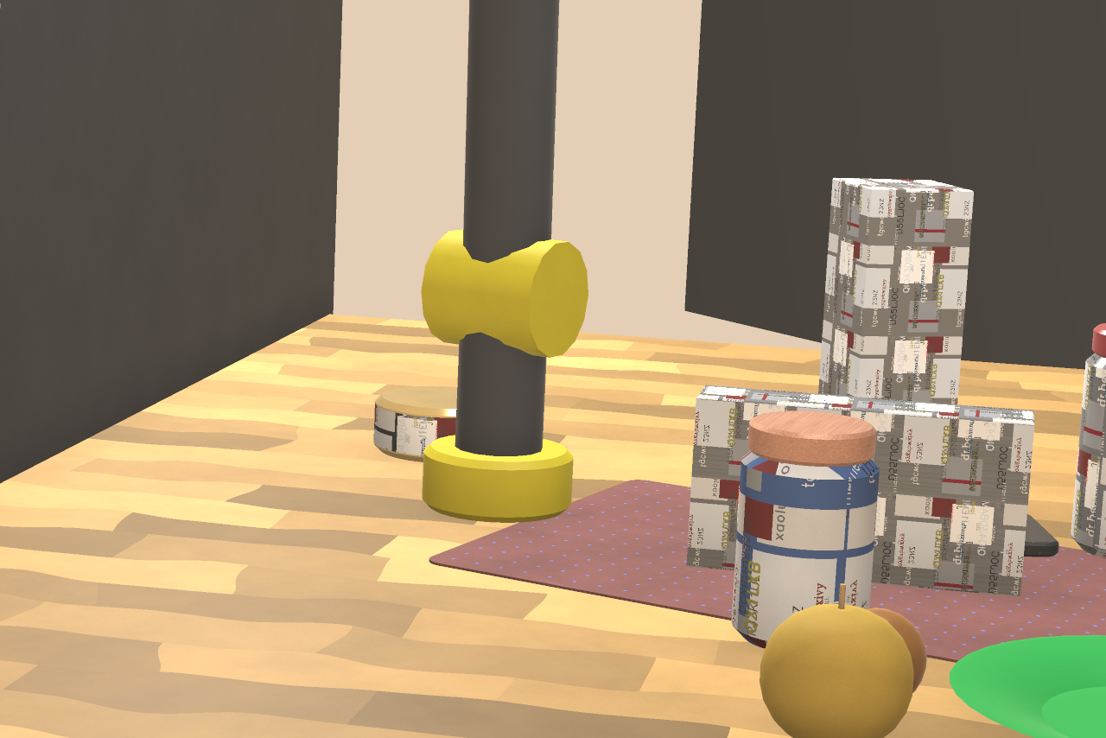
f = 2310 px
Measured from the camera, the box at <895, 289> is 1.45 metres away.
The camera's distance to the jar at <803, 518> comes out to 1.06 metres.
The spot at <796, 386> sits 1.78 metres from the camera.
